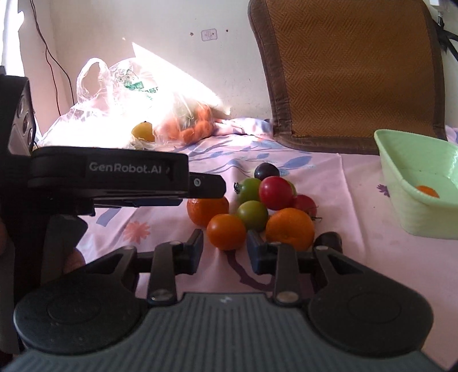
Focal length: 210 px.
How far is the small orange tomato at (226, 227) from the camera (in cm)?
17.5
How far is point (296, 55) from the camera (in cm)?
32.2
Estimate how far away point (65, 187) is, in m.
0.075
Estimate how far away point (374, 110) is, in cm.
31.2
